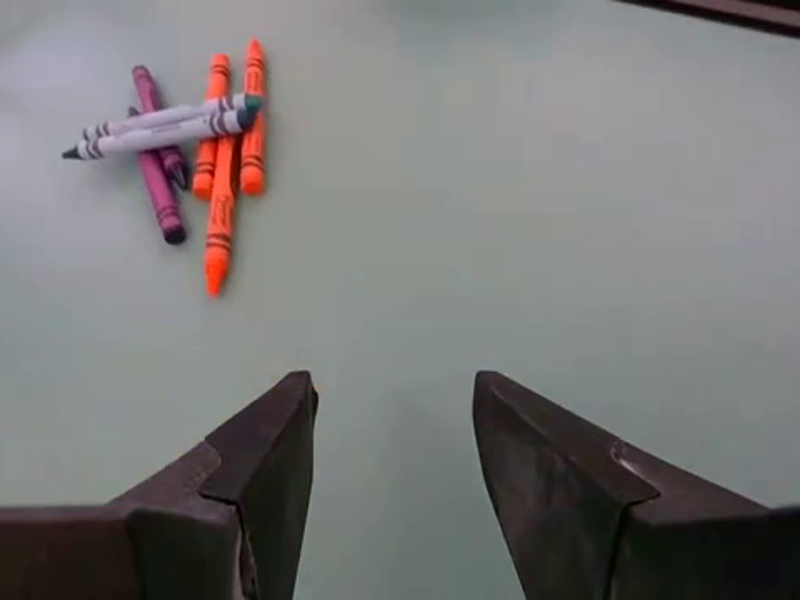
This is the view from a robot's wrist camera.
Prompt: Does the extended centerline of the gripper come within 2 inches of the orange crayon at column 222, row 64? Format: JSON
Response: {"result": false}

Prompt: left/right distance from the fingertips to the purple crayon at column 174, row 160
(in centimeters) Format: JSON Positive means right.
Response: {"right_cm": -8.0}

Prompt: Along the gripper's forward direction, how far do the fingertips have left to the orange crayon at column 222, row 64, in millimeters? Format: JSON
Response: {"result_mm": 171}

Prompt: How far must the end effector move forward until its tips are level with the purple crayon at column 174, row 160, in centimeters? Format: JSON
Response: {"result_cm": 13.1}

